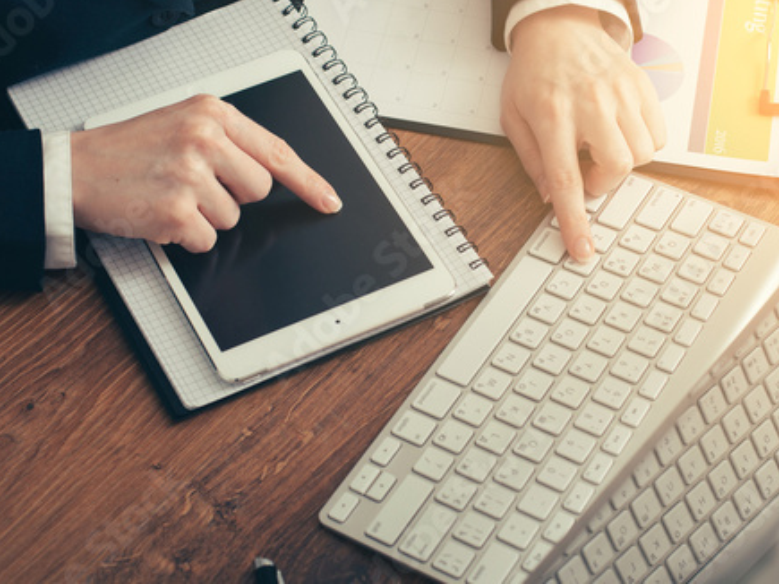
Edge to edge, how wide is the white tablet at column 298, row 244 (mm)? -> 135 millimeters
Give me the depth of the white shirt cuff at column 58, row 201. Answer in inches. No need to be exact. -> 25 inches
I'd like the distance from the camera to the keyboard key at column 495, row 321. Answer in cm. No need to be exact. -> 64 centimeters
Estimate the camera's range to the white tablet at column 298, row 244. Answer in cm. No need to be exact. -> 65 centimeters
